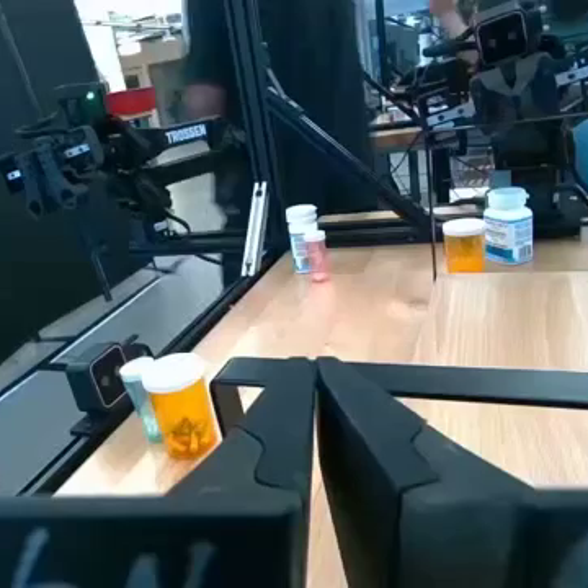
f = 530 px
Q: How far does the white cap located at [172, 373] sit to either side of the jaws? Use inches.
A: Left by 3.2 in.
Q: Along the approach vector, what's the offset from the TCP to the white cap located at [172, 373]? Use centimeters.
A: About 23.8 cm.
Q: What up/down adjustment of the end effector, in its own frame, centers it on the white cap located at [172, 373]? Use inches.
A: Down by 5.2 in.
